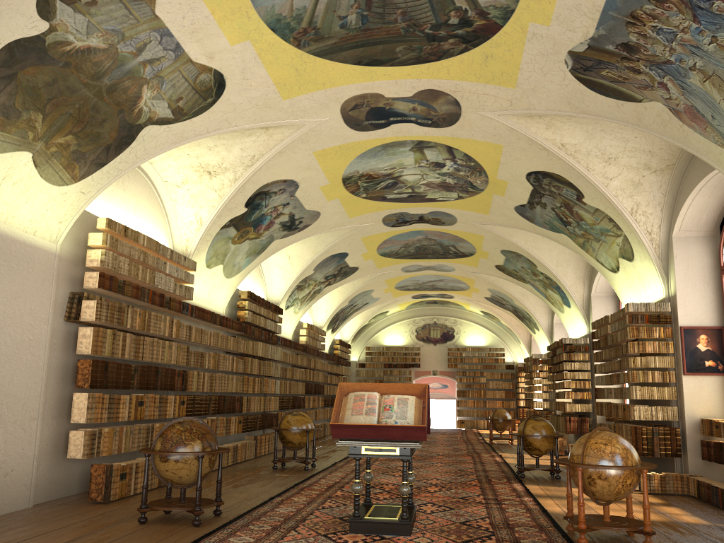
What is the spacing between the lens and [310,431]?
607 inches

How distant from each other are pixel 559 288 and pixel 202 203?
512 inches

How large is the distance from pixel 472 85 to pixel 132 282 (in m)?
7.50

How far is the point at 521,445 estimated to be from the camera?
14471 millimetres

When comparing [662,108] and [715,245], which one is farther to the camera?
[715,245]

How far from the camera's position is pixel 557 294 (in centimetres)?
2264

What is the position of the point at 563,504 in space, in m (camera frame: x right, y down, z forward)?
(3.49, 3.83, 10.88)

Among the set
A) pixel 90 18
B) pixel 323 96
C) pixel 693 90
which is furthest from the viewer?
pixel 323 96

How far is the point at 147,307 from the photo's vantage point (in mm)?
13001

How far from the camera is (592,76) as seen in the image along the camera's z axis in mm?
9816

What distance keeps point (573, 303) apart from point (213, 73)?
15.5 metres

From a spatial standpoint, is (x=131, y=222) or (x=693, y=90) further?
(x=131, y=222)

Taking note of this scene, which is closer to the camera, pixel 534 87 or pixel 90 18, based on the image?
pixel 90 18

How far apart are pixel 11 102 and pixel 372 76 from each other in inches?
231

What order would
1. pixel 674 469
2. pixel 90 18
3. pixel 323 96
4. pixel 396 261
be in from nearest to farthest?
pixel 90 18 → pixel 323 96 → pixel 674 469 → pixel 396 261

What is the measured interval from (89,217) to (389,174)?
300 inches

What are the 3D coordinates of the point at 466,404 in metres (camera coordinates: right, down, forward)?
(6.22, 7.20, 37.37)

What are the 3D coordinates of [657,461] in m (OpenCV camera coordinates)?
(6.64, 3.99, 14.09)

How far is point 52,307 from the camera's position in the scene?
10287 mm

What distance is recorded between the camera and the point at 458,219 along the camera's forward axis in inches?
788

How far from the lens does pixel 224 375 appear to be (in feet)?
54.4

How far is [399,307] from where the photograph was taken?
38.5 meters

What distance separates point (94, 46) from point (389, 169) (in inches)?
339
